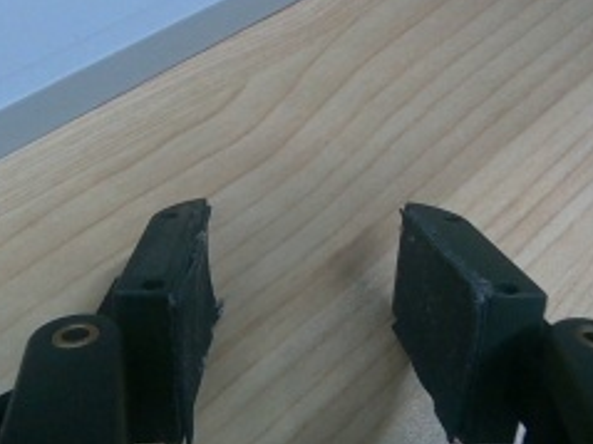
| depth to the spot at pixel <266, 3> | 6 inches. |
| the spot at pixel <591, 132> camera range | 6 inches. |
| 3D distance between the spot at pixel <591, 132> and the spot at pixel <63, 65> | 5 inches. |
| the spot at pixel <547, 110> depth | 6 inches. |
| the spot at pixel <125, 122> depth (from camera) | 5 inches. |
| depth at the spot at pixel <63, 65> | 5 inches. |
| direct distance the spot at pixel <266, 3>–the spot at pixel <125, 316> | 4 inches. |
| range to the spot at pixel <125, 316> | 3 inches. |
